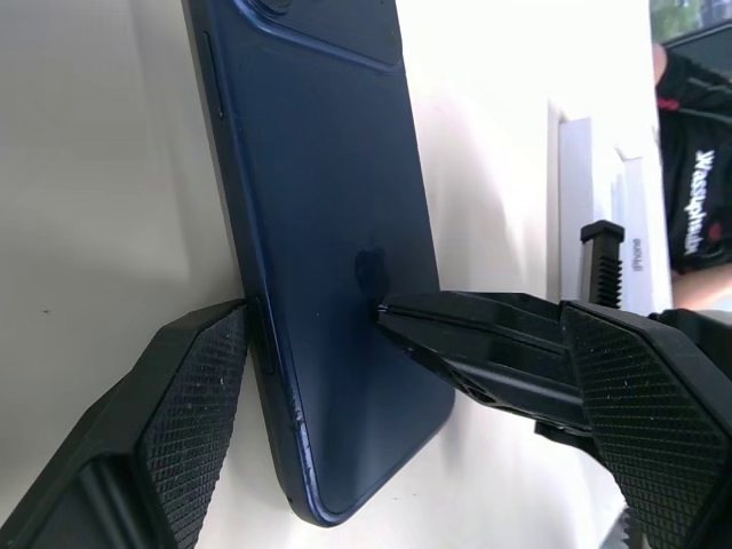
(1) which one is more distant the surface at <211, 295> or the surface at <498, 172>
Reply in plain English.
Solution: The surface at <498, 172>.
(2) Tell me the distance from the viewpoint to the surface at <78, 373>. Reply in plain English.
Solution: Roughly 7.8 centimeters from the viewpoint.
(3) Is the distance from the camera to the surface at <526, 129> smaller than the distance from the camera to the surface at <381, 391>?
Solution: nope
(4) Which is the far one, the surface at <287, 79> or the surface at <24, 357>? Reply in plain English.
Solution: The surface at <287, 79> lies farther out.
